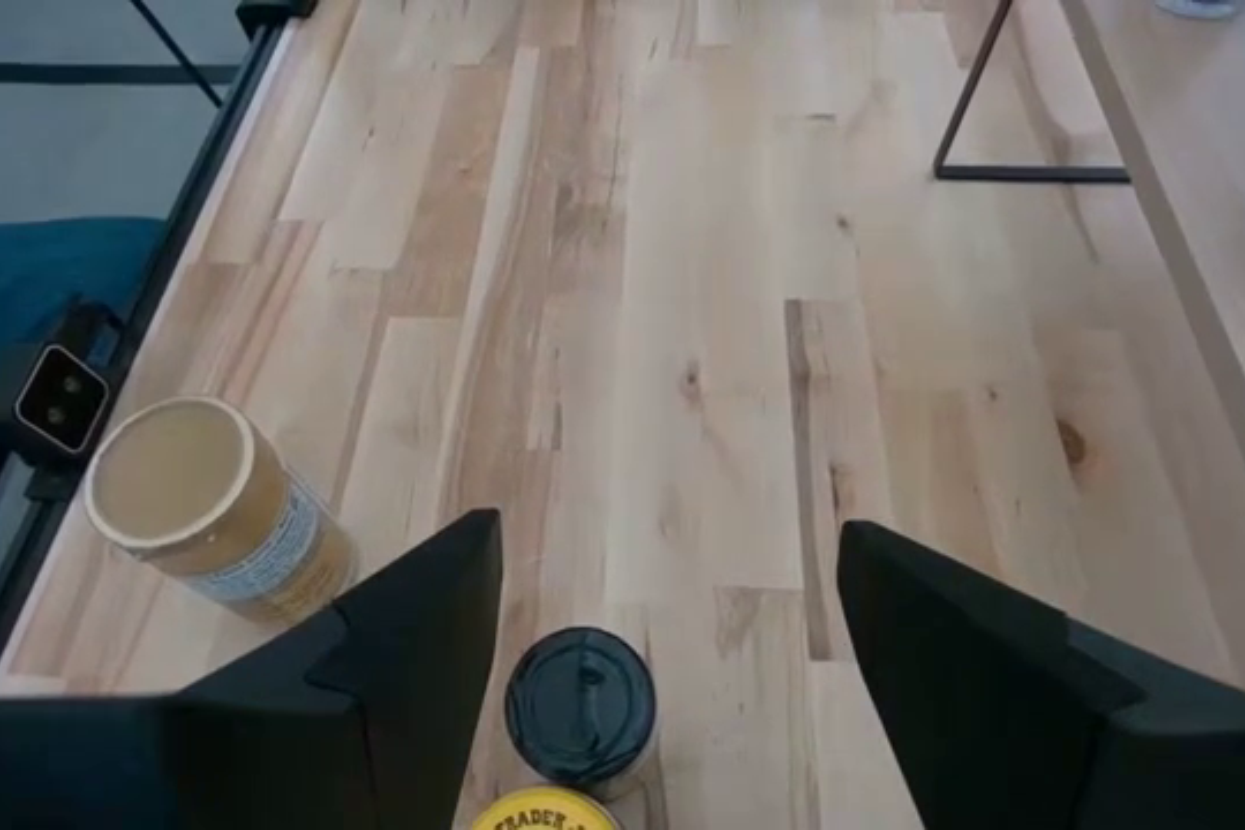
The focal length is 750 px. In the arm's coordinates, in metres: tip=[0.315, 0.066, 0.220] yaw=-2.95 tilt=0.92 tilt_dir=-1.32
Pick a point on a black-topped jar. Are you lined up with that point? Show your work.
Black-topped jar: pixel (579, 695)
Going straight down, the gripper lands at: (672, 762)
Gap right in the image ≈ -0.027 m
Gap up in the image ≈ 0.004 m
Image right, in the arm's axes = (cos(yaw), sin(yaw)) = (cos(-2.95), sin(-2.95)) = (-0.982, -0.190)
Image up, in the arm's axes = (-sin(yaw), cos(yaw)) = (0.190, -0.982)
Move = gap right · image right + gap up · image up = -0.027 · (-0.982, -0.190) + 0.004 · (0.190, -0.982) = (0.027, 0.001) m
New position = tip + move = (0.315, 0.066) + (0.027, 0.001) = (0.342, 0.067) m
Length of the move = √(0.027² + 0.001²) = 0.027 m
Lined up (within 0.02 m)? 0.027 ≥ 0.02, so no
